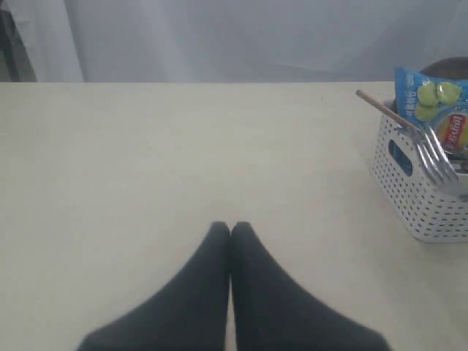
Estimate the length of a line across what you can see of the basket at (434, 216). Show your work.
Real size ≈ 13.0 cm
Edges: (376, 147), (460, 241)
Size in pixels = sqrt((460 - 376)^2 + (241 - 147)^2) = 126 px
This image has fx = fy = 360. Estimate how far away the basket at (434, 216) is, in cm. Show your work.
Distance from the camera = focal length * real size / size in pixels = 360 * 13.0 / 126 = 37.1 cm
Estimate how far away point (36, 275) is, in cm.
31.3
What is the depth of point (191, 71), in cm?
78.6
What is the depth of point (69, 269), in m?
0.320
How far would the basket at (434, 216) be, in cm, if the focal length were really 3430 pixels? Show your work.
Distance from the camera = focal length * real size / size in pixels = 3430 * 13.0 / 126 = 353.9 cm
